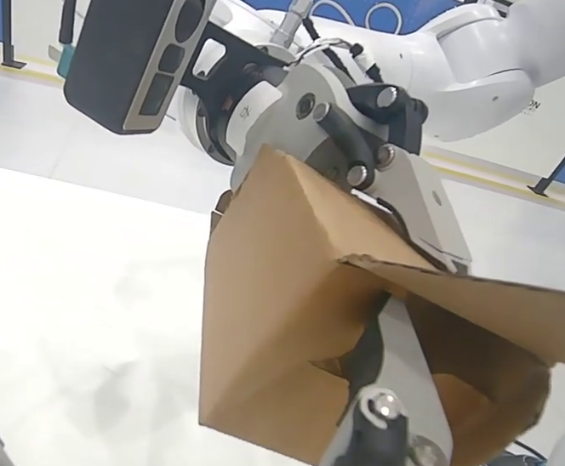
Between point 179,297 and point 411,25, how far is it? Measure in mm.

2996 millimetres

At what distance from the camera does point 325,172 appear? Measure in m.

0.186 metres

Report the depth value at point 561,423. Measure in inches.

65.3 inches

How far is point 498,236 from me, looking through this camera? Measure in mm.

2876 millimetres

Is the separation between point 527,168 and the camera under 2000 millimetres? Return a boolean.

False

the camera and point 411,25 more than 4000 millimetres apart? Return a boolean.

False

